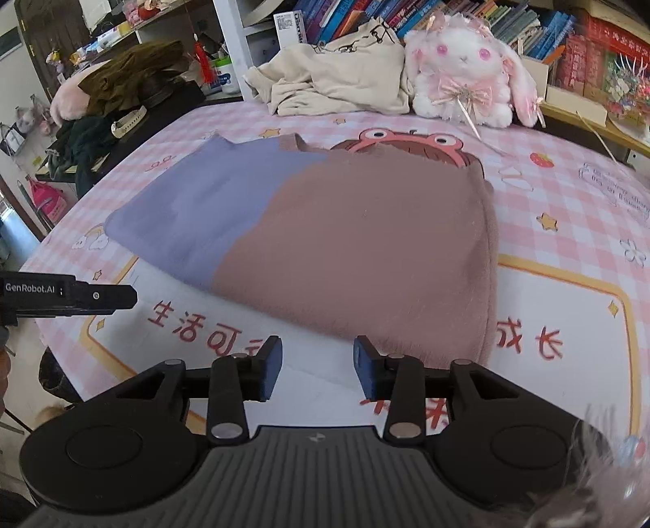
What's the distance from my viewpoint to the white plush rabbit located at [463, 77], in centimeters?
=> roughly 32.0 cm
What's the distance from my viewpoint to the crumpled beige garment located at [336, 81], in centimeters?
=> roughly 43.9 cm
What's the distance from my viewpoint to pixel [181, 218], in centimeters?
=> roughly 31.2 cm
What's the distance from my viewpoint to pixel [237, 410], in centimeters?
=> roughly 6.4 cm
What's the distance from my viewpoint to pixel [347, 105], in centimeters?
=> roughly 43.7 cm
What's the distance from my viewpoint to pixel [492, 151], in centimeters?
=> roughly 32.4 cm
